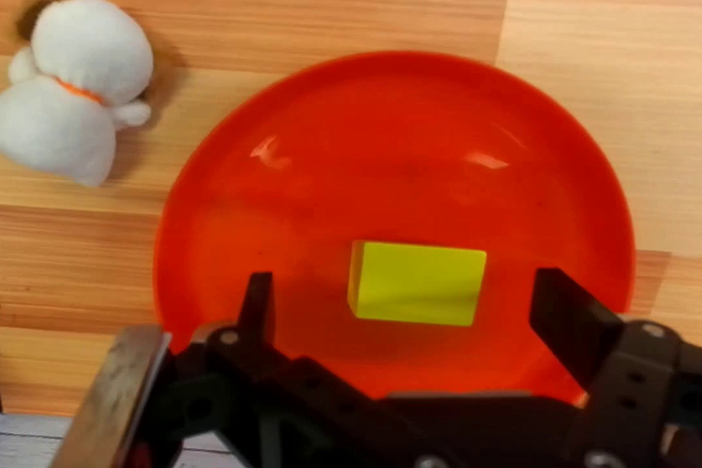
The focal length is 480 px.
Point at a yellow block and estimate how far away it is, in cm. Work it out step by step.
Pixel: (418, 285)
Opposite edges: (348, 278), (481, 289)
Size in pixels = √((481 - 348)² + (289 - 278)²) = 133 px
Real size ≈ 5.6 cm
Depth = focal length · real size / size in pixels = 480 · 5.6 / 133 = 20.2 cm
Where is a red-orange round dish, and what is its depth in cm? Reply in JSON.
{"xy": [390, 149], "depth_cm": 19.1}
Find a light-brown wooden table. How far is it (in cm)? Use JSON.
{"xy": [52, 260], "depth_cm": 21.8}
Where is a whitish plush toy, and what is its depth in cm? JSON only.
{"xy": [84, 84], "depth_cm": 16.6}
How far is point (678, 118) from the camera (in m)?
0.18
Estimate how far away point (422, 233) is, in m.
0.20
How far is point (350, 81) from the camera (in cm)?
17.9
